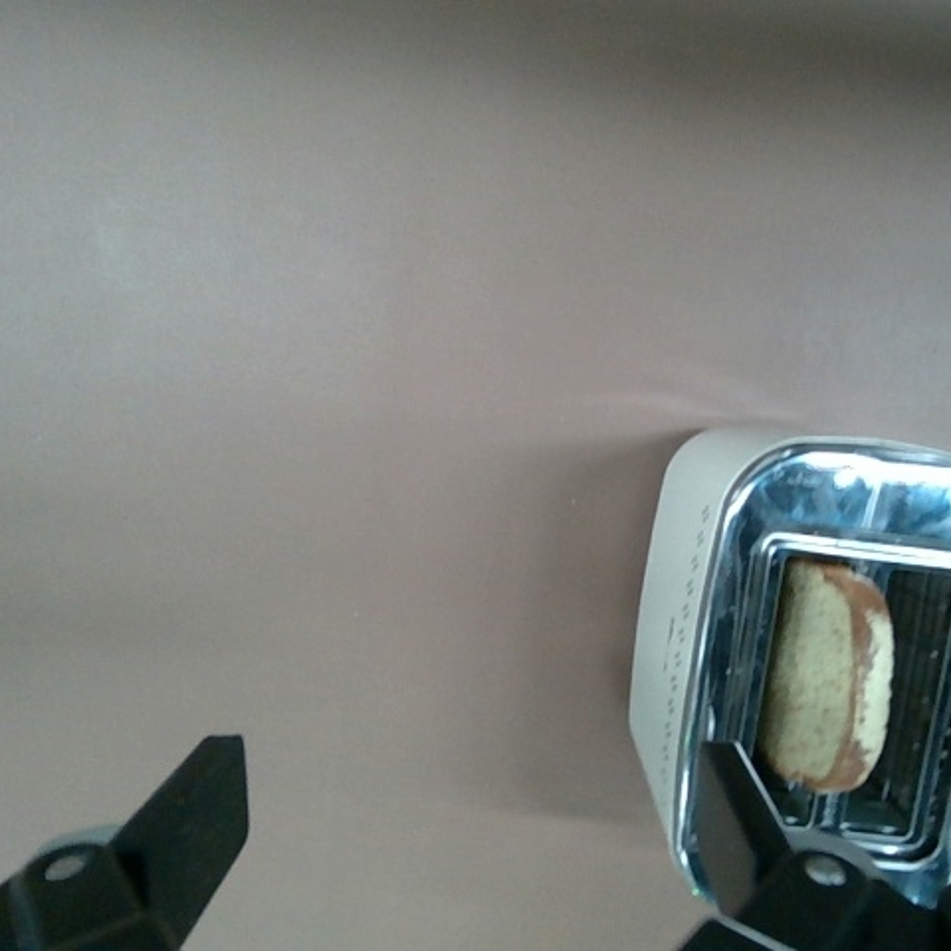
> Question for the scene: gripper goes 3 inches ahead in its facing direction — is the bread near (827, 694) still beyond it? Answer yes or no.
yes
> How far left or right should I steer the arm to line up with the bread near (827, 694)? I need it in inches. Write numbers in words.
six inches to the right
